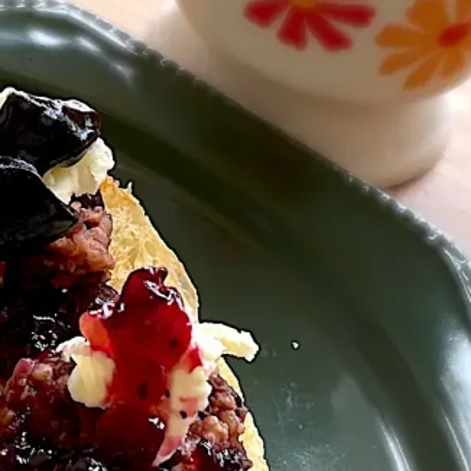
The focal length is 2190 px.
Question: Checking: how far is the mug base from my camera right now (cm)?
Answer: 41.6 centimetres

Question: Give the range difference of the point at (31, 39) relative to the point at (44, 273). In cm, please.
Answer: 6.2 centimetres

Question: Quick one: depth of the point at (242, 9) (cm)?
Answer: 40.0 centimetres

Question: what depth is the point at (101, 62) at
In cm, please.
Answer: 41.8 centimetres

